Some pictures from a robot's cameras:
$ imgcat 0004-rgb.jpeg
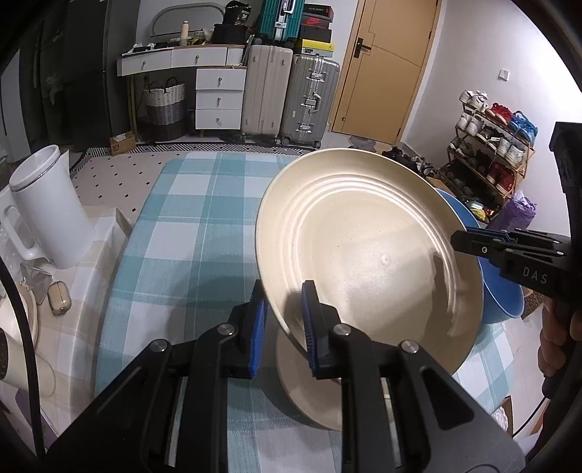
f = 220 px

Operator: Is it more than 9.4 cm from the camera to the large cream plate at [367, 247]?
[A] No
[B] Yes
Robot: [B]
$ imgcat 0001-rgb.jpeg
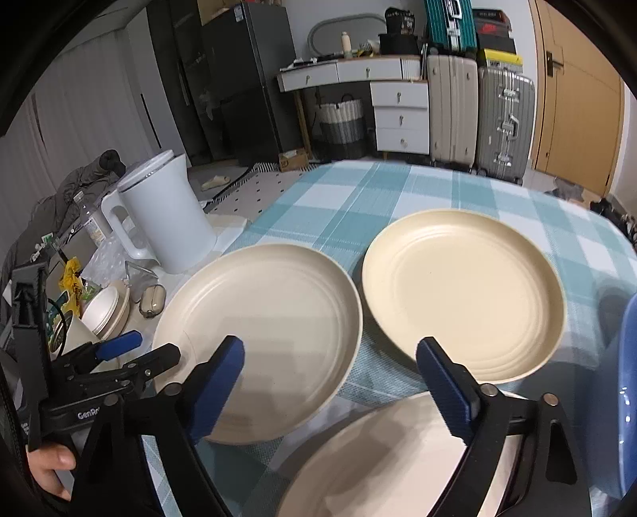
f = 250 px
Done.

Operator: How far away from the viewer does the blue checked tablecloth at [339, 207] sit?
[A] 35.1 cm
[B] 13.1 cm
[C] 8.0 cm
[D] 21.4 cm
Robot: [A]
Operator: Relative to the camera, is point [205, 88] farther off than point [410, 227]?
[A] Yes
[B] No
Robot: [A]
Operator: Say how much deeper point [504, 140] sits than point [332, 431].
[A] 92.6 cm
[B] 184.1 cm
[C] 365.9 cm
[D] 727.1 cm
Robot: [A]
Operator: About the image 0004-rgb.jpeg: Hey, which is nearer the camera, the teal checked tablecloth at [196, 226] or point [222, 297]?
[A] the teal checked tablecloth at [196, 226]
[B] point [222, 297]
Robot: [B]
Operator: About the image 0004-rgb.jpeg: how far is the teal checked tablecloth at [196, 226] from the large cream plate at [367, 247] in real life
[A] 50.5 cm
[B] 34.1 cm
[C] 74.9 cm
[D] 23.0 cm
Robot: [B]
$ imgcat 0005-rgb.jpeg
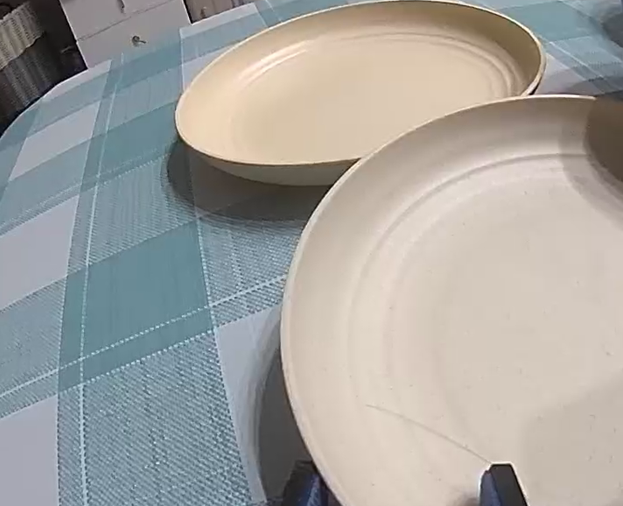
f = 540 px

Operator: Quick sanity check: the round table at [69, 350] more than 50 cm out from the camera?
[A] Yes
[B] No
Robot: [B]
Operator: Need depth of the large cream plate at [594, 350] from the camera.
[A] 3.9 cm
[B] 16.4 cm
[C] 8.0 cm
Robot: [B]
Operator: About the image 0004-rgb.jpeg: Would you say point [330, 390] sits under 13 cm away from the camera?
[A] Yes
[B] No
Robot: [B]
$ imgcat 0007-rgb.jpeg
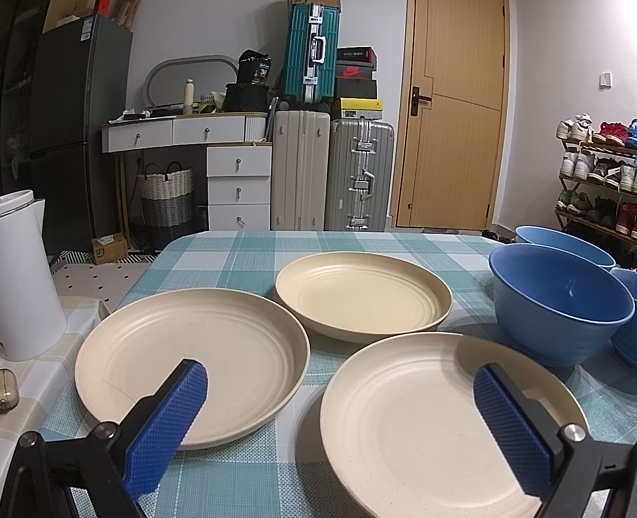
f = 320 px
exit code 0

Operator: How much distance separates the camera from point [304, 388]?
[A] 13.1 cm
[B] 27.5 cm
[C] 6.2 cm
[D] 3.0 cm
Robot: [B]
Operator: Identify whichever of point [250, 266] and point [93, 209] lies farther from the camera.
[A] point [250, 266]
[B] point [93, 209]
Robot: [B]
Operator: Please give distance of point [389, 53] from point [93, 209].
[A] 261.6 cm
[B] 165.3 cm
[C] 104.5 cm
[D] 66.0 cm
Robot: [A]
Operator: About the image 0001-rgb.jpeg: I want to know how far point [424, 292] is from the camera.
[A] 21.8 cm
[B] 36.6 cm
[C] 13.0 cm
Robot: [A]
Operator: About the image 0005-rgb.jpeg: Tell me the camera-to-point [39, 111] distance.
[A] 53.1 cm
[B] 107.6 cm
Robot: [A]
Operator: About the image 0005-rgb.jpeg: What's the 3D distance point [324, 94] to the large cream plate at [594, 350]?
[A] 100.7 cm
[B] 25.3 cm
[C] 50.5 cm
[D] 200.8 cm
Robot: [B]
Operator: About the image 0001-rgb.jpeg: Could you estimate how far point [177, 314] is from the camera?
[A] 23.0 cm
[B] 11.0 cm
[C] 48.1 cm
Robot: [A]
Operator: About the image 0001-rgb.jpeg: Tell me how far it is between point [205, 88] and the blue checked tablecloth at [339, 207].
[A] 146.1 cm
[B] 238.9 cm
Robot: [B]
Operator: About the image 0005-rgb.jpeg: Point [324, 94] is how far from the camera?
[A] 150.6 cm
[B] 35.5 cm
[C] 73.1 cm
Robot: [B]
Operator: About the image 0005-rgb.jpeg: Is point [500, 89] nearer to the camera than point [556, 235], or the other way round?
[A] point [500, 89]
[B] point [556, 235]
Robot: [B]
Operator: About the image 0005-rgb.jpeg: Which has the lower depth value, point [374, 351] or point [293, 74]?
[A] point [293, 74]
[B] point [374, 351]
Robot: [B]
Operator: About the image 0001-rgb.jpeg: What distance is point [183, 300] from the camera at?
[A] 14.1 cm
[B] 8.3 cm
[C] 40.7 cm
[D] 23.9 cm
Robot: [D]
